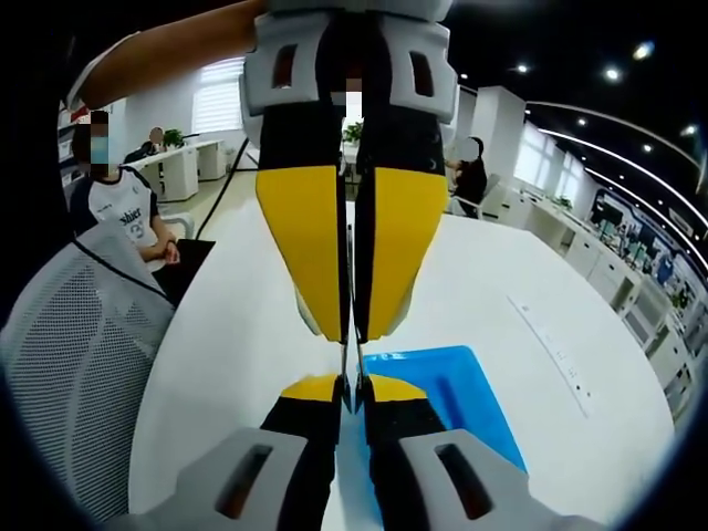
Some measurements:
1. Which one is closer up, the spot at pixel x=500, y=420 or the spot at pixel x=200, y=168?
The spot at pixel x=500, y=420.
2. the spot at pixel x=231, y=414 further from lens than the spot at pixel x=499, y=268
Write 1 for yes and 0 for no.
0
3. What's the depth of the spot at pixel x=283, y=364 in this frame? Give it in cm. Round it.
23 centimeters.
4. I'm trying to figure out how much farther back the spot at pixel x=367, y=449 is than the spot at pixel x=408, y=398. Any idea? Give it in cm. Round it.
8 centimeters.
5. Not the pixel distance, the real one: how far is the spot at pixel x=408, y=398 from the spot at pixel x=283, y=364? Give it in cm. Round it.
18 centimeters.
